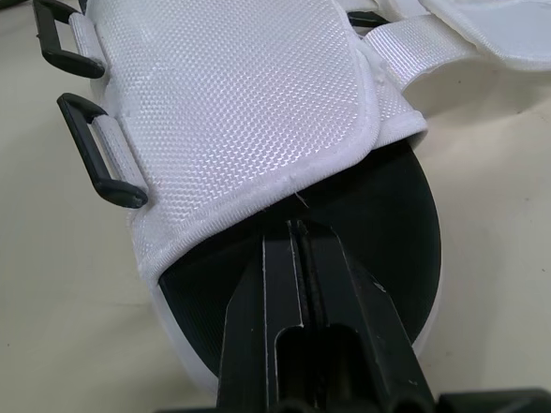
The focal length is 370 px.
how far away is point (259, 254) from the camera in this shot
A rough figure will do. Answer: approximately 3 inches
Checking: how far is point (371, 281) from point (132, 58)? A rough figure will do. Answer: approximately 4 inches
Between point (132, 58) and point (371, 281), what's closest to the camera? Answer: point (371, 281)
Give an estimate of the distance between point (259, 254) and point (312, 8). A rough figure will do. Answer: approximately 3 inches
